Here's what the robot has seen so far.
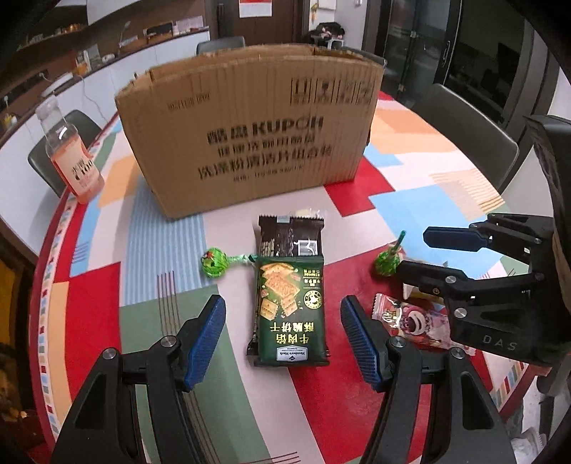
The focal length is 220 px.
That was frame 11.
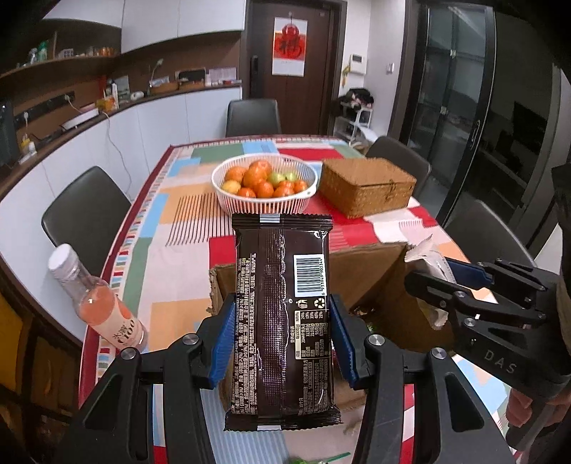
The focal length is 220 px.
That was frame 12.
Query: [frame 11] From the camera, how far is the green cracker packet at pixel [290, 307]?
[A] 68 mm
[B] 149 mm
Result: B
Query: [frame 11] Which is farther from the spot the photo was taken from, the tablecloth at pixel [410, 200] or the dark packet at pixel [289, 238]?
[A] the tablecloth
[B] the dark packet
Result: A
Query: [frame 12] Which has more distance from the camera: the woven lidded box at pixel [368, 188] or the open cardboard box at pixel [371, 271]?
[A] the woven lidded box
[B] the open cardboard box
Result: A
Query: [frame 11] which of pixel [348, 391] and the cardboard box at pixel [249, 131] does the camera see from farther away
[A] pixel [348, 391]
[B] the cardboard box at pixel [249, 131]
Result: B
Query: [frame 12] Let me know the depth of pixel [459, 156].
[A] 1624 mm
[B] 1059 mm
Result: B
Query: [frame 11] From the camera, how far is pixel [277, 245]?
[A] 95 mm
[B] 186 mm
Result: B
